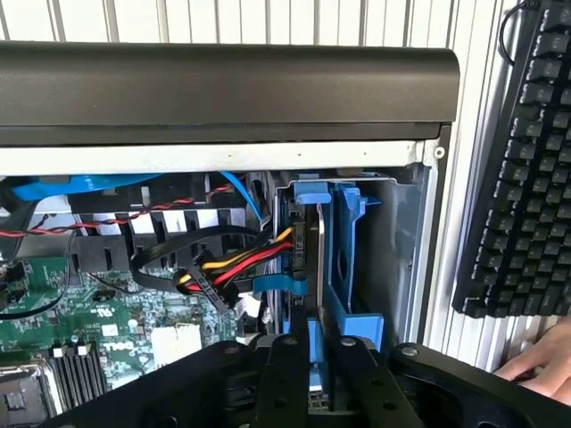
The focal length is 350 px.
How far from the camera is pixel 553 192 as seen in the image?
317mm

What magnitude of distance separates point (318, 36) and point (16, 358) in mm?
393

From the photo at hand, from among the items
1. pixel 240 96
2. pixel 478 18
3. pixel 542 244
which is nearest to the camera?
pixel 240 96

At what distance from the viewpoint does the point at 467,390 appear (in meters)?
0.086

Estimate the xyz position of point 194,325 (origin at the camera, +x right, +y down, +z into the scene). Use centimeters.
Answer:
(-8.4, 10.0, 32.4)

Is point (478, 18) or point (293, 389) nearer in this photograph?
point (293, 389)

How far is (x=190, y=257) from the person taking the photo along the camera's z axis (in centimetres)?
23.1

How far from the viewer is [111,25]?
27.0 centimetres

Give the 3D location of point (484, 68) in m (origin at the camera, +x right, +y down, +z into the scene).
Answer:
(0.179, -0.135, 0.312)

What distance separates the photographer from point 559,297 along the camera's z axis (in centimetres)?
36.2

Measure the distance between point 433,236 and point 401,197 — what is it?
3.7cm

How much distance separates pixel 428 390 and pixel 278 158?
96mm

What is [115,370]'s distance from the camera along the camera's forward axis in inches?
13.16

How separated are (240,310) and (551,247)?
0.305m

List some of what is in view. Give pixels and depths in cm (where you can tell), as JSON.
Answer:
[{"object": "disk", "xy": [318, 258], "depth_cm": 17.9}, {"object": "cables", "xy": [232, 267]}]

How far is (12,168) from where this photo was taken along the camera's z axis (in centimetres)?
13.3

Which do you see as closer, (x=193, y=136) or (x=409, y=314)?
(x=193, y=136)

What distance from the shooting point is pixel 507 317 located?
39.7 centimetres
